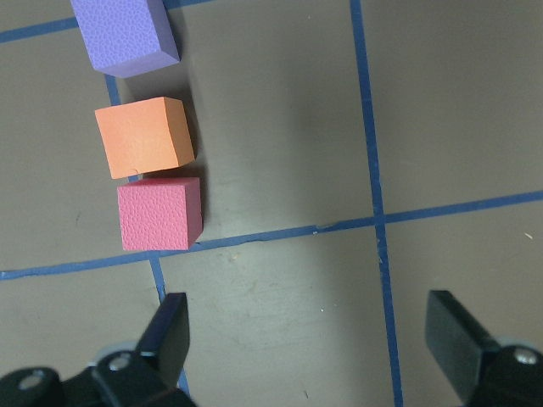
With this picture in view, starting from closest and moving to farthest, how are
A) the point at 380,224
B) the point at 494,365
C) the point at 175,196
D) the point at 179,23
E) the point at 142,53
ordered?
1. the point at 494,365
2. the point at 142,53
3. the point at 175,196
4. the point at 179,23
5. the point at 380,224

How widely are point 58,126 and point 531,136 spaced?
0.466 meters

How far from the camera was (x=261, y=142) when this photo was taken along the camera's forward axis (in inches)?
15.45

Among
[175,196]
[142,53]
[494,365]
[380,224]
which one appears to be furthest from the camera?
[380,224]

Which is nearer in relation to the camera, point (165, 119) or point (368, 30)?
point (165, 119)

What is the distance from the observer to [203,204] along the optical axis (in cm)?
40.8

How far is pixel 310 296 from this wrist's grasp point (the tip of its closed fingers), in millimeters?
275

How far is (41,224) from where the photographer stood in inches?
16.47

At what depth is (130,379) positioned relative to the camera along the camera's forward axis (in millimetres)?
92

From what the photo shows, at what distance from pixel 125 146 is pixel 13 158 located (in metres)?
0.154

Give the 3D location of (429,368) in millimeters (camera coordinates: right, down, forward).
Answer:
(168, 185, 440)

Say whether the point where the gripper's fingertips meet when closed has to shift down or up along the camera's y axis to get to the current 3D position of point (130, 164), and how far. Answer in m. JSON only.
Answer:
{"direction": "up", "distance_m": 0.071}

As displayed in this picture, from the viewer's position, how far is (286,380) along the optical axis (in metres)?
0.450

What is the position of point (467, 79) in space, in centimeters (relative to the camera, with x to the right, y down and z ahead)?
(17.8, -11.6, 37.3)

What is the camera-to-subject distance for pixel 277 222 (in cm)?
41.0

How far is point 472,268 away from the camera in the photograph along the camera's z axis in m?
0.413

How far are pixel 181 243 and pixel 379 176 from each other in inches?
7.93

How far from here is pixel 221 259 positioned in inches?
16.55

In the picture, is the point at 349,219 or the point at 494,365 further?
the point at 349,219

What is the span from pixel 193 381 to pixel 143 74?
0.339 metres

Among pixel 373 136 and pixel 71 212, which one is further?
pixel 71 212

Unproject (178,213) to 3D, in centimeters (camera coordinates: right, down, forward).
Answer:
(-8.8, 1.0, 34.9)

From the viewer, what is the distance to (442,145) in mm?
387

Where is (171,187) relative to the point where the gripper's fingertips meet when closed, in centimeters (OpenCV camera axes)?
(-10.4, -5.1, 18.6)

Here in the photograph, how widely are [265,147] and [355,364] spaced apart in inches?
10.19

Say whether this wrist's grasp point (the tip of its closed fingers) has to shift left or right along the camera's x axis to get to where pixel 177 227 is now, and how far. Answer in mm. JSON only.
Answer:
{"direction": "left", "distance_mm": 101}

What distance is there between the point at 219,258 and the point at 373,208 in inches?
6.65
